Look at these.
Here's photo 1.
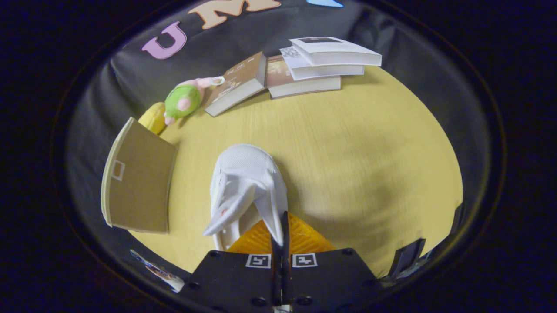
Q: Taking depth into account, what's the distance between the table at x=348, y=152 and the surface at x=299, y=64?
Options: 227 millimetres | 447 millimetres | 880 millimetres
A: 227 millimetres
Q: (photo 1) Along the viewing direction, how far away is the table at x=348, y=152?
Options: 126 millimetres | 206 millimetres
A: 206 millimetres
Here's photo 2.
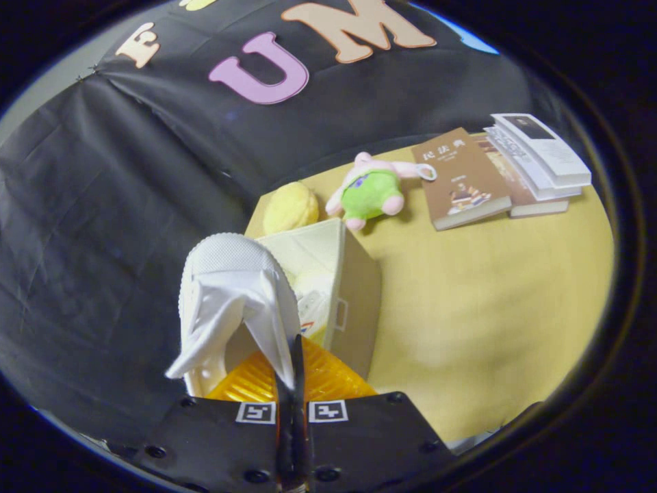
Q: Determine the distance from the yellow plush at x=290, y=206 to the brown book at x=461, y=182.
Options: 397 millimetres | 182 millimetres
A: 397 millimetres
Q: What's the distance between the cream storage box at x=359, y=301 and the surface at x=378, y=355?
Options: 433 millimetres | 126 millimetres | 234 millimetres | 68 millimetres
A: 126 millimetres
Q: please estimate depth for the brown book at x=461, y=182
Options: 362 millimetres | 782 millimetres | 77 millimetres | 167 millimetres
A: 362 millimetres
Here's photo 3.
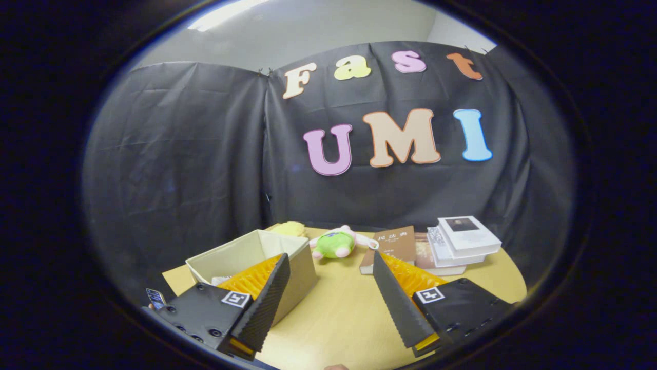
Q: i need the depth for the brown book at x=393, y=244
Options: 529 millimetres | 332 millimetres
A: 529 millimetres
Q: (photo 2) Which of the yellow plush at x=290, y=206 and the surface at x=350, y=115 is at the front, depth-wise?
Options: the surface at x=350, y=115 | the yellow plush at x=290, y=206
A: the yellow plush at x=290, y=206
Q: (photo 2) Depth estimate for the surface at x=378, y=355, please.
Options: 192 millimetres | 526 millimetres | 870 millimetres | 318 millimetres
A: 318 millimetres
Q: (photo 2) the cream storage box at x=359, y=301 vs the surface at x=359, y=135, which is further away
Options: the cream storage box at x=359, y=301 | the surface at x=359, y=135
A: the surface at x=359, y=135
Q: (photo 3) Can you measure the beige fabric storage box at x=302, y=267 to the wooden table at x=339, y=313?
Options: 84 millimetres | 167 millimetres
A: 167 millimetres
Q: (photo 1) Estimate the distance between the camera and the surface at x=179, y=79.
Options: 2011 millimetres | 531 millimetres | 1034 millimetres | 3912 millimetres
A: 531 millimetres
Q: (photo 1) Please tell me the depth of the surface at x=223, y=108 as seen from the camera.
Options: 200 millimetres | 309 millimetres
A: 309 millimetres
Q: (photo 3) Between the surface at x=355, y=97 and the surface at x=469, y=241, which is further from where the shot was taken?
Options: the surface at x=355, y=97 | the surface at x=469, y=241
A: the surface at x=355, y=97
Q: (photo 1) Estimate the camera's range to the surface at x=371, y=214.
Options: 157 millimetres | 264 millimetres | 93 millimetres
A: 157 millimetres
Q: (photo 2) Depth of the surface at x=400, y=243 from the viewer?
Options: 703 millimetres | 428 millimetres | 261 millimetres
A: 428 millimetres
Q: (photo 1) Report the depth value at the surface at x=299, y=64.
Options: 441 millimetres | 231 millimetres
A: 231 millimetres
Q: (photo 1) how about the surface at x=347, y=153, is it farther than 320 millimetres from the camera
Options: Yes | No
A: No
